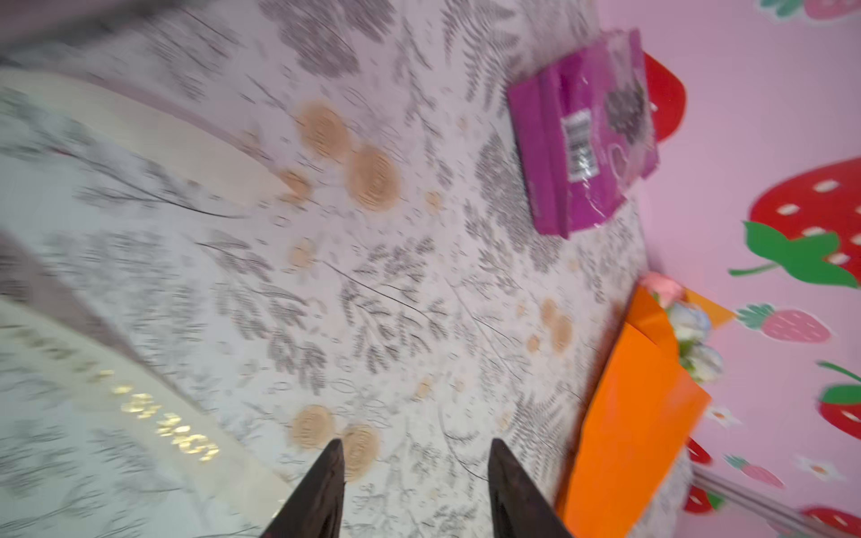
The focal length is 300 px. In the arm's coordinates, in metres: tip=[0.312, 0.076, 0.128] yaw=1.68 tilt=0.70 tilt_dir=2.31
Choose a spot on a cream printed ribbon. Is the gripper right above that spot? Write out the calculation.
Cream printed ribbon: at (115, 391)
Going straight down, the gripper lands at: (307, 355)
Offset right in the picture ≈ -0.090 m
Offset up in the picture ≈ 0.000 m
Picture right, in the arm's axes = (cos(yaw), sin(yaw)) = (cos(1.68), sin(1.68)) = (-0.109, 0.994)
Picture up, in the arm's axes = (-sin(yaw), cos(yaw)) = (-0.994, -0.109)
Move = offset right * picture right + offset up * picture up = -0.090 * (-0.109, 0.994) + 0.000 * (-0.994, -0.109) = (0.010, -0.089) m
Target = tip + move = (0.312, 0.076) + (0.010, -0.089) = (0.322, -0.013) m
Length of the move = sqrt(0.010^2 + (-0.089)^2) = 0.090 m
Lined up (within 0.02 m)? 0.090 >= 0.02, so no
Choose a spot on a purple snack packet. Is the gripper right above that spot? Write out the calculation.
Purple snack packet: at (581, 116)
Going straight down, the gripper lands at: (307, 355)
Offset right in the picture ≈ 0.190 m
Offset up in the picture ≈ 0.159 m
Picture right, in the arm's axes = (cos(yaw), sin(yaw)) = (cos(1.68), sin(1.68)) = (-0.109, 0.994)
Picture up, in the arm's axes = (-sin(yaw), cos(yaw)) = (-0.994, -0.109)
Move = offset right * picture right + offset up * picture up = 0.190 * (-0.109, 0.994) + 0.159 * (-0.994, -0.109) = (-0.179, 0.172) m
Target = tip + move = (0.312, 0.076) + (-0.179, 0.172) = (0.133, 0.248) m
Length of the move = sqrt((-0.179)^2 + 0.172^2) = 0.248 m
Lined up (within 0.02 m)? 0.248 >= 0.02, so no
